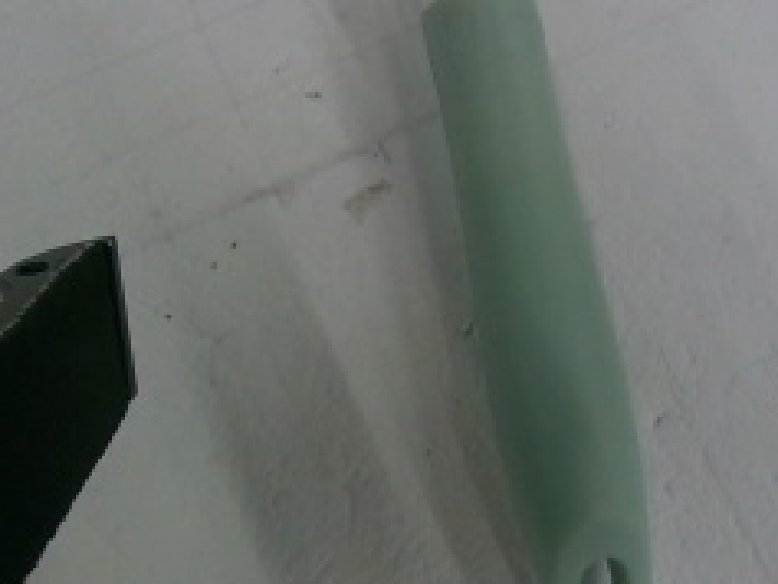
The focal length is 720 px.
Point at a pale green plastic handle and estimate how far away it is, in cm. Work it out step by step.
Position in the image: (553, 365)
Endpoints: (476, 325), (601, 298)
Apparent size = √((601 - 476)² + (325 - 298)²) = 128 px
Real size ≈ 2.2 cm
Depth = focal length × real size / apparent size = 720 × 2.2 / 128 = 12.4 cm
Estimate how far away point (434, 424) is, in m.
0.135
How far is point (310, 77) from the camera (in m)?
0.146
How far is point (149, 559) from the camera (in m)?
0.130
